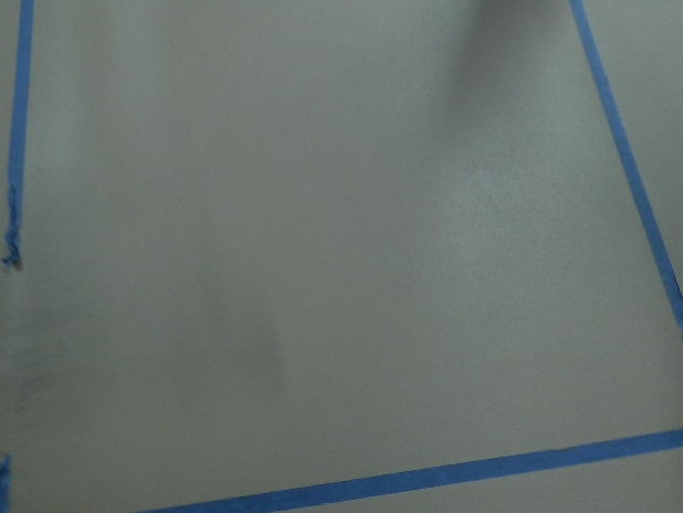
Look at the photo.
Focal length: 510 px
Prompt: How far off is the spot at (681, 263) from whoever took this picture, in cm?
Response: 32.5 centimeters.

Prompt: Judging from the image, how far is the spot at (305, 124) from the spot at (218, 342), in cm?
Response: 15.3 centimeters.

Prompt: Distance of the spot at (497, 294) relative to the spot at (117, 251), in cm?
Response: 23.1 centimeters.

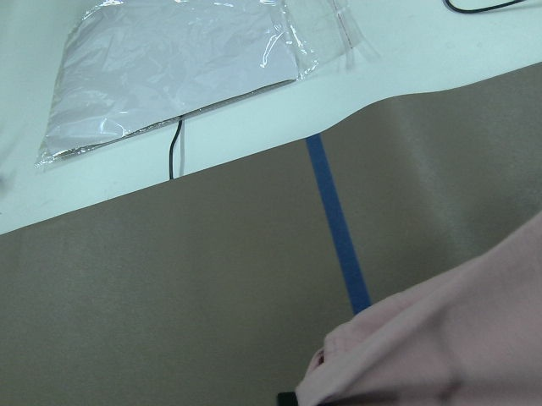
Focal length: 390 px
Prompt: How far off is the spot at (185, 381) from whoever took this picture, in cm?
Response: 21.4 centimeters.

Prompt: Judging from the image, how far is the spot at (376, 163) from the spot at (85, 380), in cm?
Response: 21.8 centimeters.

Prompt: Distance of the spot at (510, 60) relative to the spot at (41, 375), in cm?
Response: 46.0 centimeters.

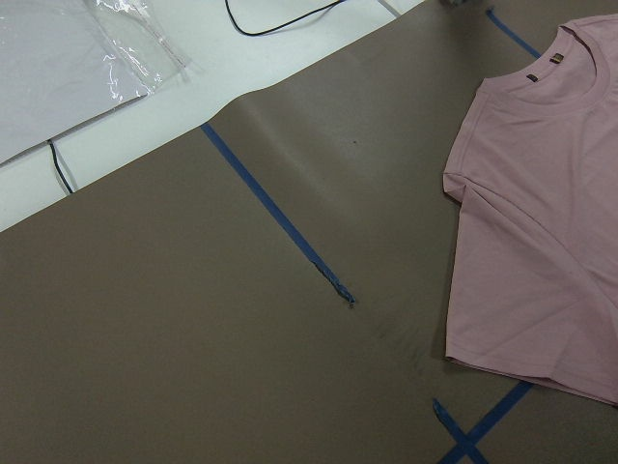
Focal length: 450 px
Prompt: How far off is the spot at (229, 260) from whoever took this picture, in cm?
Response: 42.8 centimeters.

Prompt: Judging from the image, how far is the spot at (367, 399) from the spot at (11, 269), in cm?
Response: 34.4 centimeters.

Prompt: Distance of the spot at (579, 438) relative to the spot at (229, 260), in cm?
Response: 34.3 centimeters.

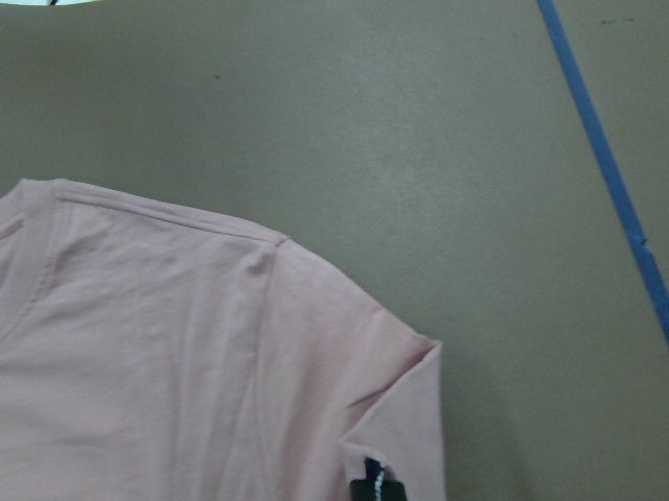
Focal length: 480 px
Prompt: How far off is the spot at (201, 334) from whoever took this picture, in cm?
Response: 24.7 centimeters.

Prompt: Judging from the image, how far is the spot at (139, 370) from the spot at (453, 324), in cm?
Response: 16.0 centimeters.

Prompt: Distance of the spot at (349, 473) relative to the spot at (337, 404), in cm?
Response: 4.9 centimeters.

